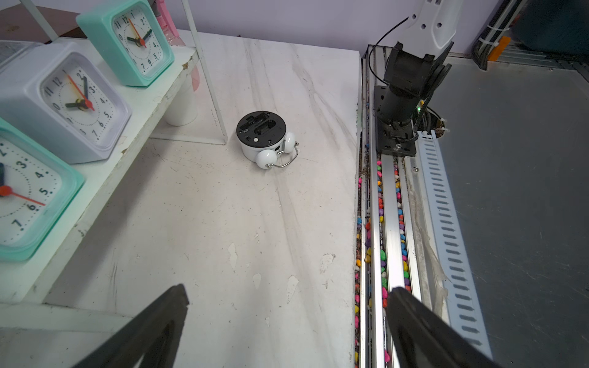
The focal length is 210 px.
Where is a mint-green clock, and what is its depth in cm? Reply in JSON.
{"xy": [119, 26], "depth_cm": 19.0}
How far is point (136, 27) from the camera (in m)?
0.206
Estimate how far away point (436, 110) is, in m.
0.466
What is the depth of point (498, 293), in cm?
26.9
